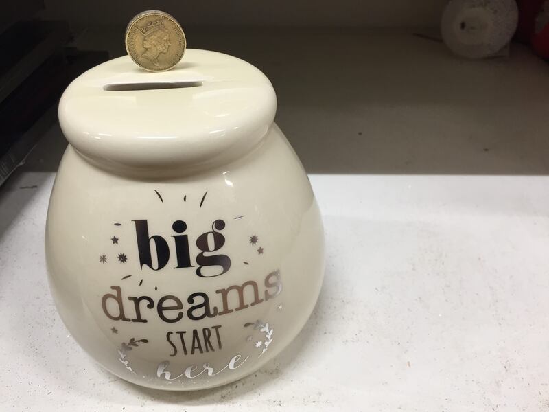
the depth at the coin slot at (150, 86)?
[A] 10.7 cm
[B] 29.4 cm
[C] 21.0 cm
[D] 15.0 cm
B
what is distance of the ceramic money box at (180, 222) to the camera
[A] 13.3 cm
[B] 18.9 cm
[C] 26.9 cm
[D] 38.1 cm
C
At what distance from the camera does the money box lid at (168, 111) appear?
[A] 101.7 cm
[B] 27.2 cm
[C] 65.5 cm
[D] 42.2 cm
B
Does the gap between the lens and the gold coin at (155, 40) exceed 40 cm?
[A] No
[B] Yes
A
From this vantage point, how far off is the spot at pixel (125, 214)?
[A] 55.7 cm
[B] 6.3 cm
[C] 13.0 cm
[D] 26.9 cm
D
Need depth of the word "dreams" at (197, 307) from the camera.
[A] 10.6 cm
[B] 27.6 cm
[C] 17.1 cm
B
